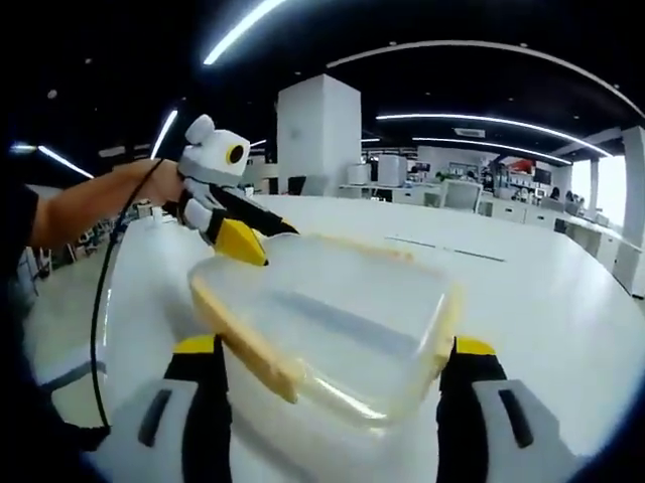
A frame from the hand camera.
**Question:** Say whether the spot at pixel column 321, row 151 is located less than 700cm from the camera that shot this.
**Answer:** Yes

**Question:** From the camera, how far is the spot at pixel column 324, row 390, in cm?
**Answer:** About 6.7cm

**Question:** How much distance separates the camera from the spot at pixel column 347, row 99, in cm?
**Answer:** About 288.1cm

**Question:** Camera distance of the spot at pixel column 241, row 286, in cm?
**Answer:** About 13.1cm

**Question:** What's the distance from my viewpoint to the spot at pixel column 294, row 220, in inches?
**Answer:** About 27.9in

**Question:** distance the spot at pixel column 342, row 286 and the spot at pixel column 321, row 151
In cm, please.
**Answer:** About 294.5cm

